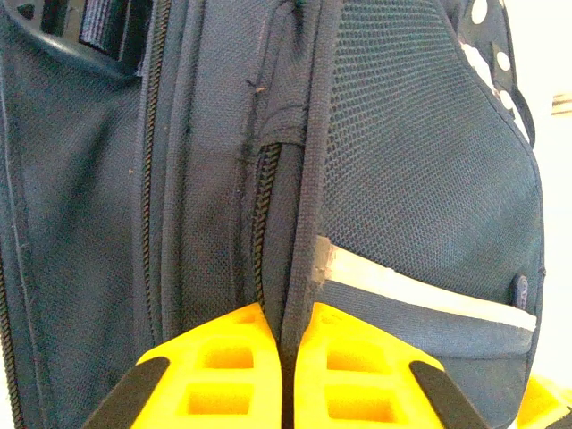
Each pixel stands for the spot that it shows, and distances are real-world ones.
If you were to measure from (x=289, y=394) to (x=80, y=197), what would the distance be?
0.099 meters

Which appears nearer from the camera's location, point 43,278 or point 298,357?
point 298,357

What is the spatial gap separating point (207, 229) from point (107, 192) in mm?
47

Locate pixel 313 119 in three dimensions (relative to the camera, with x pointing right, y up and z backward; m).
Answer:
(0.006, 0.021, -0.077)

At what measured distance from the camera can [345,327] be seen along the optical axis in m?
0.076

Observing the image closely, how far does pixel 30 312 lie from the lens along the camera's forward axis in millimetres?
117

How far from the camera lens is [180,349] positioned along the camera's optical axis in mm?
67

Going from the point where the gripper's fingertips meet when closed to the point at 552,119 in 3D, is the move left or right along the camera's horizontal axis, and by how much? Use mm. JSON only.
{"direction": "right", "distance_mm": 523}

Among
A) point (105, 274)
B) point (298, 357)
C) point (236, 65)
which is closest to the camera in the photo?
point (298, 357)

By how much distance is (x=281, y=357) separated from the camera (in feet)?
0.232

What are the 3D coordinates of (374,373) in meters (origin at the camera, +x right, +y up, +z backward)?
(0.016, -0.029, -0.063)

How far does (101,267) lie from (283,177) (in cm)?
8.4

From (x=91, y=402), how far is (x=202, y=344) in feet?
0.279

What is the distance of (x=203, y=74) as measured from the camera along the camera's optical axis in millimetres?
102

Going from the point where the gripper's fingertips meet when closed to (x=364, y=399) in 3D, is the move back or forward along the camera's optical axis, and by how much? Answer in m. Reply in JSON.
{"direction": "back", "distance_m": 0.037}

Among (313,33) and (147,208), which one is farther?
(147,208)

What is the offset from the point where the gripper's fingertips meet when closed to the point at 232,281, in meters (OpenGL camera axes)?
(-0.016, 0.010, -0.007)

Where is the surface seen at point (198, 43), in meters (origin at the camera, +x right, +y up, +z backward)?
(-0.025, 0.050, -0.102)

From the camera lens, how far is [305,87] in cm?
8.0

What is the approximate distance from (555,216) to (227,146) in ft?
2.429

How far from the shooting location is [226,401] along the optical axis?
5.9cm

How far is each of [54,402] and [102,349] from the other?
0.023 m

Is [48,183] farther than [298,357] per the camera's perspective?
Yes

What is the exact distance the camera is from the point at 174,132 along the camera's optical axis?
99 mm

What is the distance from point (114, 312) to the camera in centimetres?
12.4

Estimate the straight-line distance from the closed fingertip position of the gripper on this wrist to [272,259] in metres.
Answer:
0.025

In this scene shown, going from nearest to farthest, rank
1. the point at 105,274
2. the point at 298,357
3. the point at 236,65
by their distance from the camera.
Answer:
the point at 298,357
the point at 236,65
the point at 105,274
